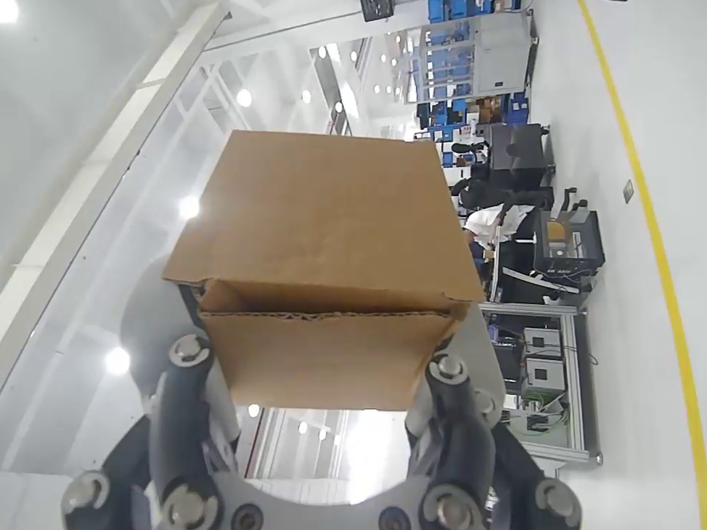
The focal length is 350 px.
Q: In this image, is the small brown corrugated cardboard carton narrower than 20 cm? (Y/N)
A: Y.
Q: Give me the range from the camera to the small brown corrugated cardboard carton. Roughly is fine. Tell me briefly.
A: 9 cm, roughly.
